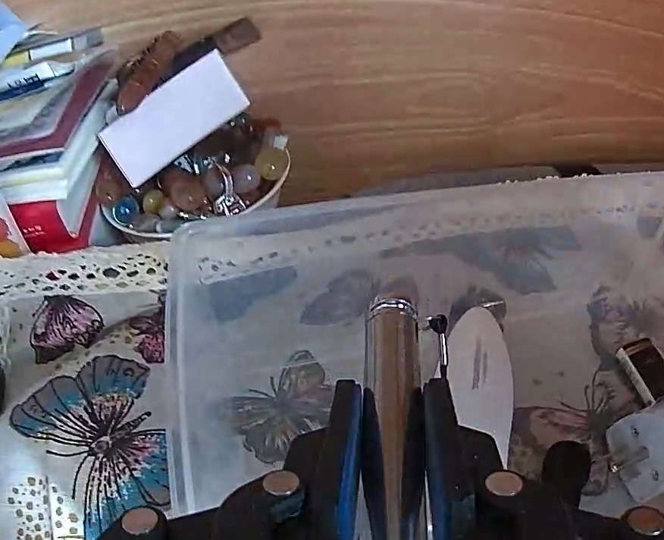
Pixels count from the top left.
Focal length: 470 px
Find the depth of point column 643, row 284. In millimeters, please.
It's roughly 232 millimeters from the lens.
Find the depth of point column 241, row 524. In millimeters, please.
It's roughly 69 millimeters from the lens.
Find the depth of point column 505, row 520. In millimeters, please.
It's roughly 67 millimeters from the lens.
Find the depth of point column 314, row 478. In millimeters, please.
It's roughly 83 millimeters from the lens.
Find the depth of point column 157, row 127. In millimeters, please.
It's roughly 205 millimeters from the lens.
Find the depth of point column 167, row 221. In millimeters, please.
It's roughly 218 millimeters from the lens.
